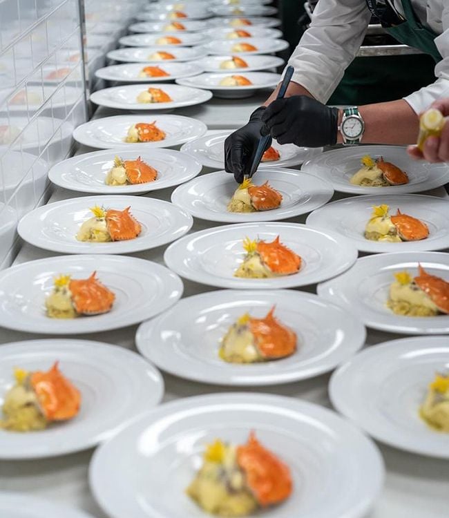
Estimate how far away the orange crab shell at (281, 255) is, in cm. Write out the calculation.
Edge pixels: (259, 240), (295, 273)
Physical span ≈ 11.7 cm
Span in the image = √((295 − 259)² + (273 − 240)²) = 49 px
Focal length ≈ 750 px
Depth = focal length × physical span / span in the image = 750 × 11.7 / 49 = 179.1 cm
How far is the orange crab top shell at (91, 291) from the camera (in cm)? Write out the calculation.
Edge pixels: (72, 304), (113, 292)
Physical span ≈ 9.1 cm
Span in the image = √((113 − 72)² + (304 − 292)²) = 43 px
Depth = focal length × physical span / span in the image = 750 × 9.1 / 43 = 158.7 cm
